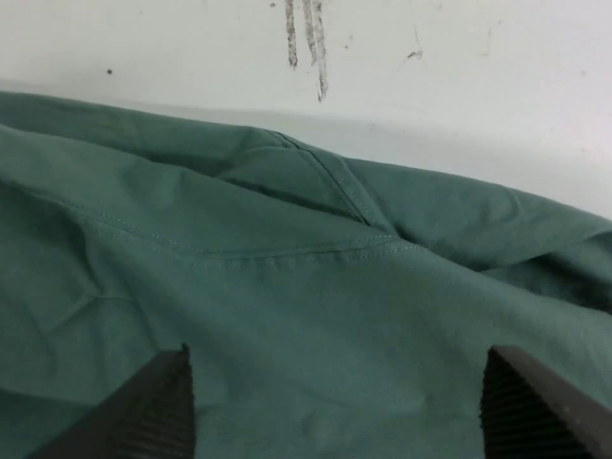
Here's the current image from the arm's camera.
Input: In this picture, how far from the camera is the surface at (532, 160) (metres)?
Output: 0.265 metres.
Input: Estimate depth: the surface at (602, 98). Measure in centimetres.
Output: 26.0 centimetres.
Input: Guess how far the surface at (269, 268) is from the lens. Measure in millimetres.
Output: 257 millimetres.
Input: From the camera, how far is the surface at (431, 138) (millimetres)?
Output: 273 millimetres.
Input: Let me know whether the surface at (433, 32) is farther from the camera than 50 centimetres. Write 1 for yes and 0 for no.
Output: 0
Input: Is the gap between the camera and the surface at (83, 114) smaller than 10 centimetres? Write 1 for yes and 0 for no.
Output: 0
